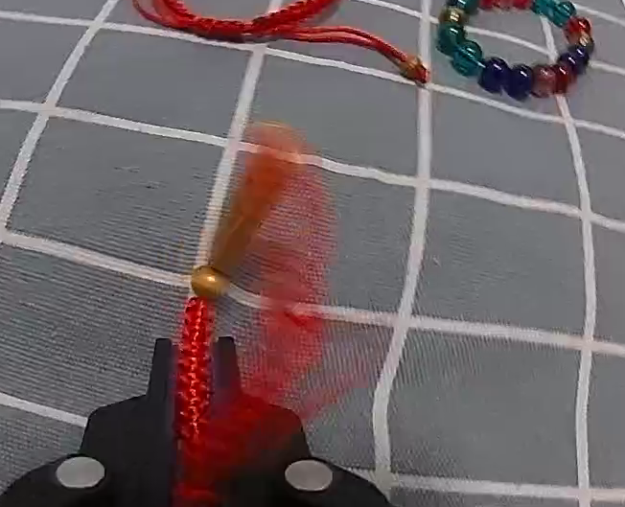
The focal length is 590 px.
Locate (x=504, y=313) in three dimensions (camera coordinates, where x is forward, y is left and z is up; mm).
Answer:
(136, -46, -15)

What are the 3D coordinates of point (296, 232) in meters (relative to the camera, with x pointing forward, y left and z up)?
(0.136, 0.004, 0.005)

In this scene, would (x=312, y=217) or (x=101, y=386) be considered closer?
(x=101, y=386)

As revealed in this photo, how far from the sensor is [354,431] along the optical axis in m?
0.117

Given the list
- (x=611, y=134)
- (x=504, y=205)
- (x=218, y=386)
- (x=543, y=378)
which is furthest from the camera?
(x=611, y=134)

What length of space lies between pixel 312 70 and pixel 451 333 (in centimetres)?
8.3

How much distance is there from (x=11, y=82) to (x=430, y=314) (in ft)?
0.415

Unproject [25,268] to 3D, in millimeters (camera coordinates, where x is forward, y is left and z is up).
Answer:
(119, 63, -4)

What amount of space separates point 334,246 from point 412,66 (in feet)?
0.216

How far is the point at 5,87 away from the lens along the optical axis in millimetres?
142

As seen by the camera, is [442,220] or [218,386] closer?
[218,386]

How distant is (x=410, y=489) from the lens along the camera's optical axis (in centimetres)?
11.3

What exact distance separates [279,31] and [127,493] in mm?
136

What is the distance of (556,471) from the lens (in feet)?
0.391

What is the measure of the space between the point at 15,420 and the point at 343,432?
66mm

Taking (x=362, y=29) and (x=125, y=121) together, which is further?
(x=362, y=29)

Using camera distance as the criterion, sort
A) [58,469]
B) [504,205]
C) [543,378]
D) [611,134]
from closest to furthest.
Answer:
[58,469] → [543,378] → [504,205] → [611,134]

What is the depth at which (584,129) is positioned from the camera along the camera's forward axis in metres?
0.173

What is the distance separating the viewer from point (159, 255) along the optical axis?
5.00 inches

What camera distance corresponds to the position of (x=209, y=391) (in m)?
0.103

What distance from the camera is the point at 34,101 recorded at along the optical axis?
0.465 feet

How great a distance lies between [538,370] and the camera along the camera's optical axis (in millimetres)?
130
